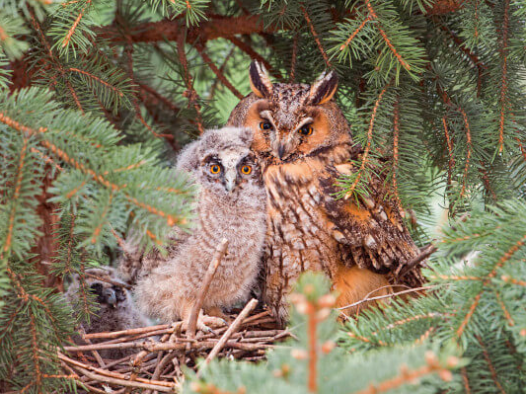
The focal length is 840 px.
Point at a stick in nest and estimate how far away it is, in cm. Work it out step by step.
Location: (205, 286)
Edges: (187, 336), (225, 238)
Size in the image = √((225 − 187)² + (336 − 238)²) = 105 px
Physical size ≈ 10.3 cm
Distance from the camera = focal length × physical size / size in the image = 840 × 10.3 / 105 = 82.4 cm
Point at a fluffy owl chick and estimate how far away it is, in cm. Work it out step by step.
Location: (211, 224)
Edges: (180, 319), (247, 129)
Size in the image = √((247 − 180)² + (319 − 129)²) = 201 px
Physical size ≈ 22.7 cm
Distance from the camera = focal length × physical size / size in the image = 840 × 22.7 / 201 = 94.9 cm
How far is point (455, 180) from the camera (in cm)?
90.7
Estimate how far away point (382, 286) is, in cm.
96.0
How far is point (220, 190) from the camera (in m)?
0.956
